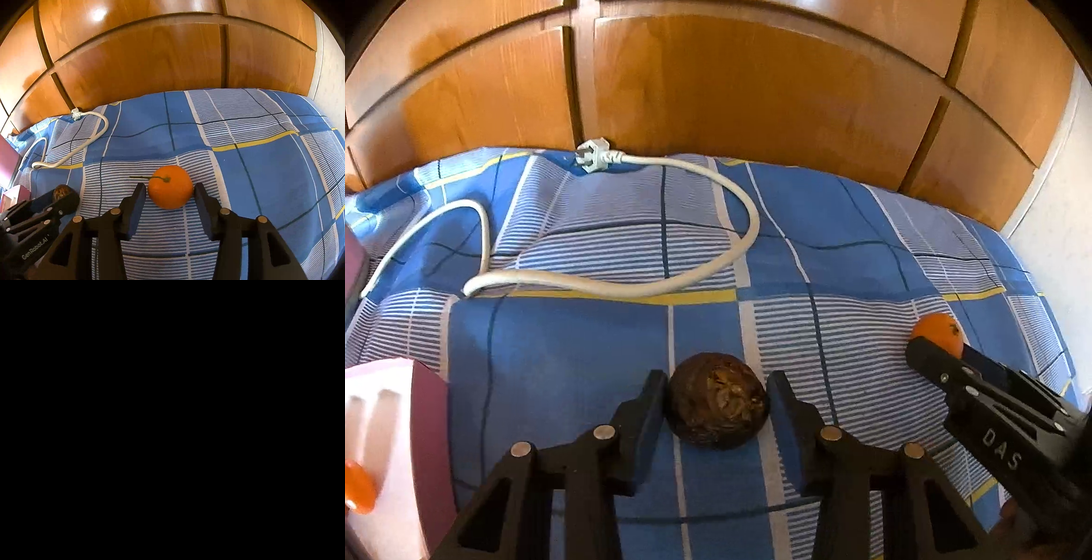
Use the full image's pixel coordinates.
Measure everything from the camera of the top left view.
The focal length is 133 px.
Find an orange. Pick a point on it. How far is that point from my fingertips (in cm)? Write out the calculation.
Where the fingertips would meet: at (170, 187), depth ≈ 12.9 cm
Orange: at (170, 187), depth ≈ 10.0 cm
Ahead = object depth - fingertip depth = 10.0 - 12.9 = -2.9 cm
Right of the fingertips ≈ 0.0 cm
Down from the fingertips ≈ -0.8 cm
Straight-line distance = √(ahead² + right² + down²) = √((-2.9)² + 0.0² + (-0.8)²) = 3.0 cm
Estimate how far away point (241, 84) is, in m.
0.26
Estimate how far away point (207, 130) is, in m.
0.17
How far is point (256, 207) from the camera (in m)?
0.10
